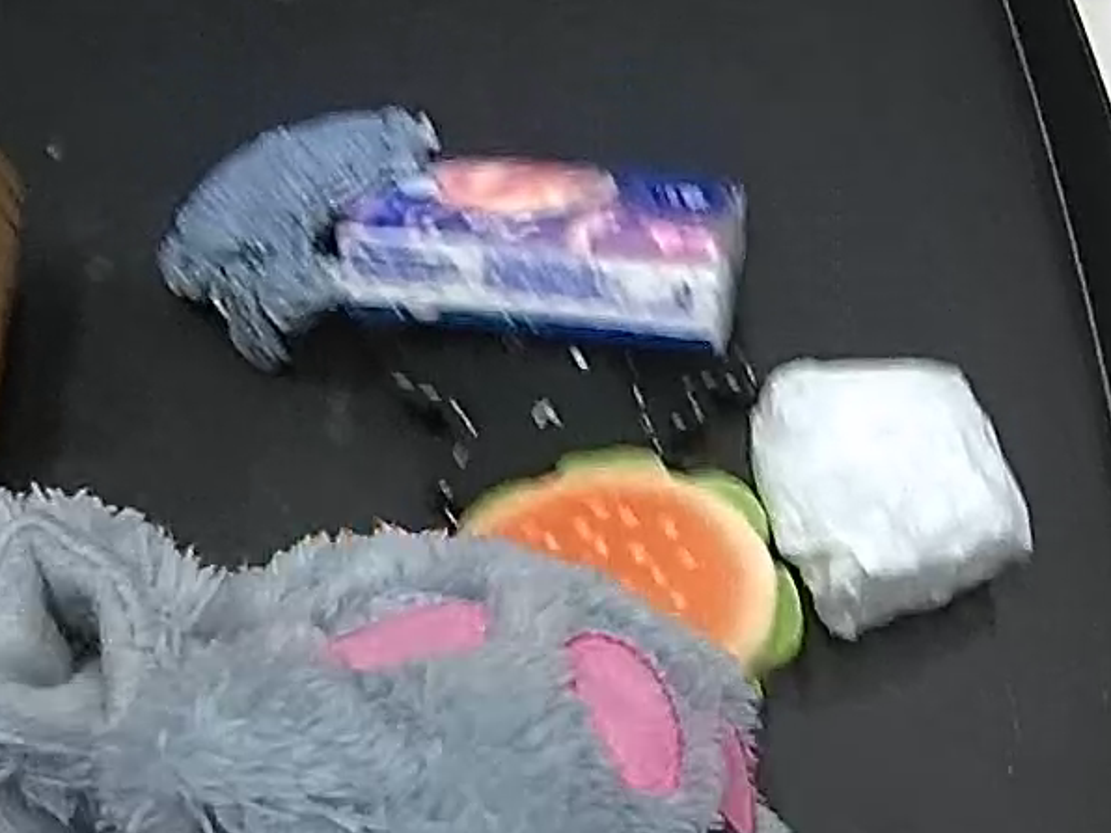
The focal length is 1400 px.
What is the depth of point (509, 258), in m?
0.238
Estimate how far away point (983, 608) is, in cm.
22.8
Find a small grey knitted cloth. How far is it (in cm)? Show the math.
Location: (276, 205)
Edge pixels: (212, 310), (376, 109)
Apparent span = √((376 − 212)² + (310 − 109)²) = 259 px
Physical span ≈ 5.3 cm
Distance = focal length × physical span ÷ apparent span = 1400 × 5.3 ÷ 259 = 28.6 cm
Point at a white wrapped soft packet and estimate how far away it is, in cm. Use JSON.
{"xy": [888, 487], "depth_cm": 21.5}
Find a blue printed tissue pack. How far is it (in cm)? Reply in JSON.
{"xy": [530, 248], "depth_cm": 23.7}
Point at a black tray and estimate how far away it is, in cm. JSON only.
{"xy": [1050, 13], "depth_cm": 26.5}
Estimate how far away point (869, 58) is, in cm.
29.3
